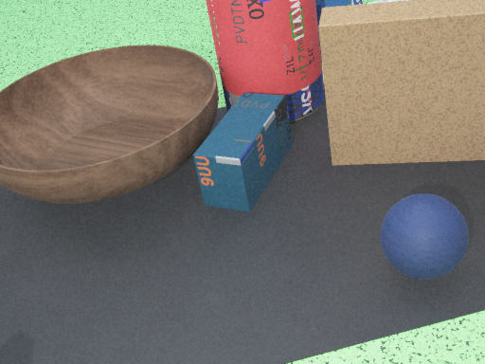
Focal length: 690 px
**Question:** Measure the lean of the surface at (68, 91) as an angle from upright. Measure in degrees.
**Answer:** 30

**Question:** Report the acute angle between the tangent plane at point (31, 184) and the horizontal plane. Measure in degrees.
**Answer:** 83

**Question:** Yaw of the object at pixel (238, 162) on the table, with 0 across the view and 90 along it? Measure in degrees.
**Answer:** 66

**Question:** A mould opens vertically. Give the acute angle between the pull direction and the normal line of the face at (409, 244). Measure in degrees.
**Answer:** 62

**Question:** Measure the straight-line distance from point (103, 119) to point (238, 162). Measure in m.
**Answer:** 0.175

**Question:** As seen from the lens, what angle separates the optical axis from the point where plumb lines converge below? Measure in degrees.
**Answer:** 55

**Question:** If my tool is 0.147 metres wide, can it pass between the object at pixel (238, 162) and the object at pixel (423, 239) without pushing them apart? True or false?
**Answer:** false

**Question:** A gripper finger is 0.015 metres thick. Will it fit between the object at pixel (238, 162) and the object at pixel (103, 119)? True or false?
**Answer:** false

